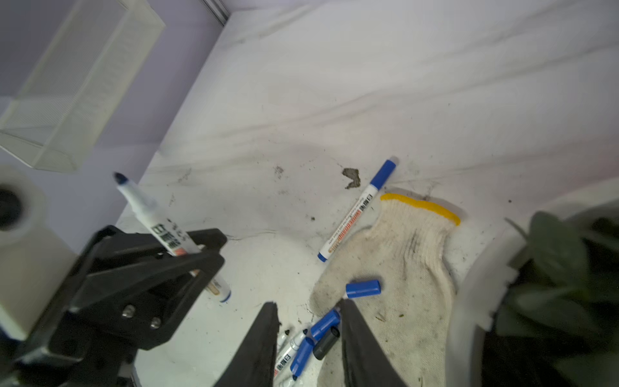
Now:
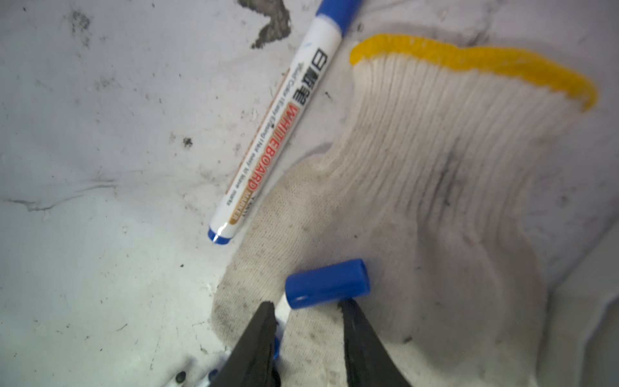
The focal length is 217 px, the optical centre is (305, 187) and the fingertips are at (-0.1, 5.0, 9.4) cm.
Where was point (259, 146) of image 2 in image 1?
[344, 223]
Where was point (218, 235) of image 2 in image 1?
[323, 256]
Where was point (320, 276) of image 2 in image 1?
[361, 285]
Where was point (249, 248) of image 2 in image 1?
[333, 265]
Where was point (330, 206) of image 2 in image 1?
[369, 249]
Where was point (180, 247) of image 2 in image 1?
[299, 264]
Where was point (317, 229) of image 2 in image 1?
[364, 258]
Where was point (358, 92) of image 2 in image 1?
[382, 209]
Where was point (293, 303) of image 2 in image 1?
[349, 295]
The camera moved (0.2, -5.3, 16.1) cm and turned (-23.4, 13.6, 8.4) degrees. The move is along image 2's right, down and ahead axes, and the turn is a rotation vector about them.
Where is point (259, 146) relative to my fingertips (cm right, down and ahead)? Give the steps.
Match in image 1: (344, 223)
Lens distortion: small
Corrected for the turn = (344, 223) rotated by (23.4, -13.6, -8.4) degrees = (290, 131)
Parallax in x = 290 - 259 = 31 px
Pixels from centre = 290 - 305 = -15 px
Depth = (focal length * move right - pixels from centre * move ahead) / parallax = (217 * 0.2 - (-15) * 16.1) / 31 = (43.4 - (-241.5)) / 31 = 284.9 / 31 = 9.2 cm
Right of the camera = (x - centre x) * depth / focal length = (259 - 305) * 9.2 / 217 = -2.0 cm
Down from the camera = (y - centre y) * depth / focal length = (146 - 187) * 9.2 / 217 = -1.7 cm
Offset = (right, down, depth) - fingertips = (-2.0, -1.7, 9.2) - (-0.1, 5.0, 9.4) = (-1.9, -6.7, -0.2) cm
Would the fingertips close on that exact spot? no
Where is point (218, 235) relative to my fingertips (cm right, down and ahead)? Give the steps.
Match in image 1: (323, 256)
Lens distortion: small, but non-square pixels can throw off triangulation
Depth: about 10.4 cm
Right of the camera = (x - centre x) * depth / focal length = (218 - 305) * 10.4 / 217 = -4.2 cm
Down from the camera = (y - centre y) * depth / focal length = (235 - 187) * 10.4 / 217 = 2.3 cm
Offset = (right, down, depth) - fingertips = (-4.2, 2.3, 10.4) - (-0.1, 5.0, 9.4) = (-4.1, -2.7, 1.0) cm
Would the fingertips close on that exact spot? no
